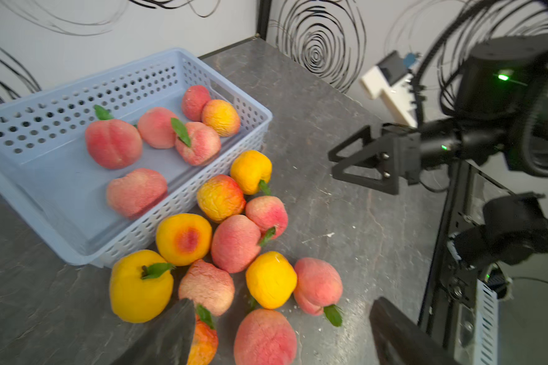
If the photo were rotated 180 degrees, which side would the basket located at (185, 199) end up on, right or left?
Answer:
Right.
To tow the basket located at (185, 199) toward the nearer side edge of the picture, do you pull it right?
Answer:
No.
